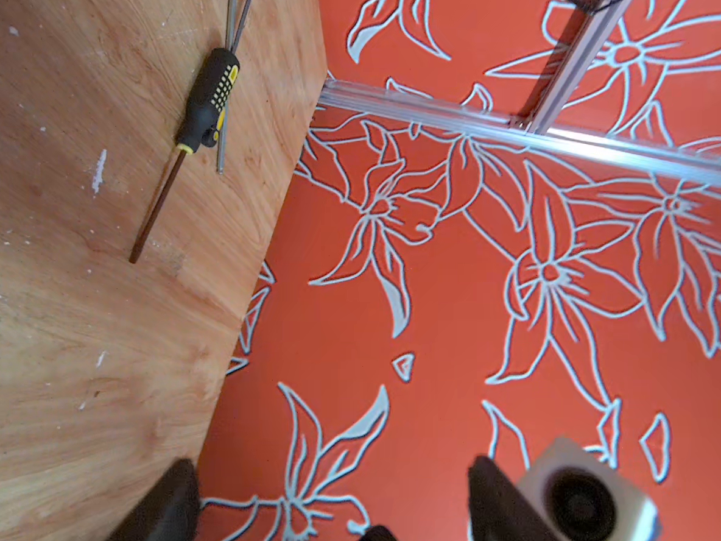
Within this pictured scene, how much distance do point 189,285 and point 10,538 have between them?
224mm

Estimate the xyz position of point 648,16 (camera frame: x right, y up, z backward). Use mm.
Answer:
(366, 304, -534)

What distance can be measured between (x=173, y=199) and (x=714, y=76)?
72.5 centimetres

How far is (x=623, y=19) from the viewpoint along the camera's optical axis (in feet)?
1.780

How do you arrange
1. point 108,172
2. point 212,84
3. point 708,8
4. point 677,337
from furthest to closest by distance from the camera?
1. point 677,337
2. point 708,8
3. point 212,84
4. point 108,172

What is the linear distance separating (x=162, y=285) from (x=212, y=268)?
0.321ft

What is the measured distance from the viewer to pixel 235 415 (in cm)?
66.0

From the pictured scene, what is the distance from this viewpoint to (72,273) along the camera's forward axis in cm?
26.2

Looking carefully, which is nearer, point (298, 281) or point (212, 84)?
point (212, 84)

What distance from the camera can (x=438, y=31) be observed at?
632 millimetres

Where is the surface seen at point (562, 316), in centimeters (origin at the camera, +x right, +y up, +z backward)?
(31.9, -6.6, -68.8)

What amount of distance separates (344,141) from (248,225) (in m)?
0.329

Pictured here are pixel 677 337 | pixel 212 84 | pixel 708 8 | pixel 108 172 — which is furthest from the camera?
pixel 677 337

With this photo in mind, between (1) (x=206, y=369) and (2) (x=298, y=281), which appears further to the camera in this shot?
(2) (x=298, y=281)

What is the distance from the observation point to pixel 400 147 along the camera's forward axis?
0.781m

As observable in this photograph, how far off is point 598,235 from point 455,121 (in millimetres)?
308

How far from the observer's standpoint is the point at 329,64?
2.463 ft

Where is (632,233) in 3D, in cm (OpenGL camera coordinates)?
(45.2, 6.1, -72.2)

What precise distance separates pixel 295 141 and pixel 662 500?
71.6 cm

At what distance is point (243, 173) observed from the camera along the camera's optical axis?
48.9 centimetres

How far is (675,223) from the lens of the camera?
724 mm

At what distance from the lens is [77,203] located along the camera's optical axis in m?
0.251
